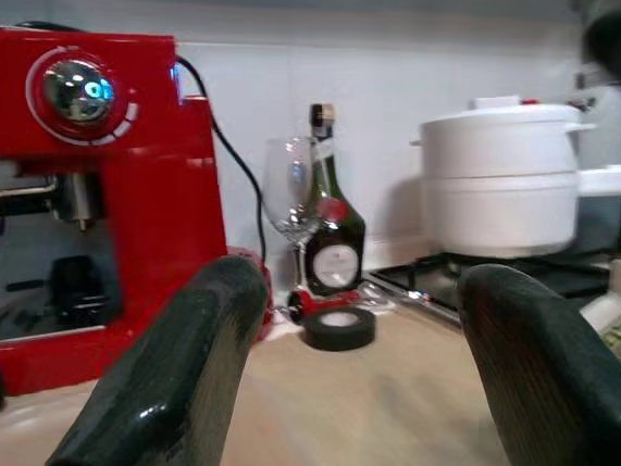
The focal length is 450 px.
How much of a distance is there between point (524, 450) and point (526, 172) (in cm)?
46.2

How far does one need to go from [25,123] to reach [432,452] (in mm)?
362

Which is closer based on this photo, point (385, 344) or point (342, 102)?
point (385, 344)

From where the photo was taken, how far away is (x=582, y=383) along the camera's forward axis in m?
0.057

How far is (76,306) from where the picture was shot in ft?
1.412

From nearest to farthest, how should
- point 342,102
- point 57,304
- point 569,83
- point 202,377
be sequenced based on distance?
point 202,377
point 57,304
point 342,102
point 569,83

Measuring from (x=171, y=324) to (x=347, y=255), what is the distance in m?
0.472

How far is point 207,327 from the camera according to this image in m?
0.067

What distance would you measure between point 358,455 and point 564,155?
1.353 feet

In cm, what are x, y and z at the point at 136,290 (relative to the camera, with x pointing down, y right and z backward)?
(5.0, -14.9, -38.3)

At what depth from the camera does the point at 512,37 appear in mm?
795

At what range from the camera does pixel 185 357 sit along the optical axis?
2.44 inches

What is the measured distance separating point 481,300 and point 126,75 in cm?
35.5

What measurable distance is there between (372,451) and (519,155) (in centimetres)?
36.6

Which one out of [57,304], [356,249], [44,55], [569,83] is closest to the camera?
[44,55]

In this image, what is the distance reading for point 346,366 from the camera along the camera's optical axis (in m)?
0.358

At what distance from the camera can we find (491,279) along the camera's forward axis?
0.087 metres

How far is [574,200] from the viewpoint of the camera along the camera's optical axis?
1.669 ft

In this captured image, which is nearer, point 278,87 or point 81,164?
point 81,164

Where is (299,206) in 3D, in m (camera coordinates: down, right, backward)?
(-0.030, -0.013, -0.520)

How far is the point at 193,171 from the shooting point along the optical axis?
393mm

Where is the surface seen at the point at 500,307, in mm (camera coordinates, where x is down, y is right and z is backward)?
(14, 35, -79)

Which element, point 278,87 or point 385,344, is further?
point 278,87
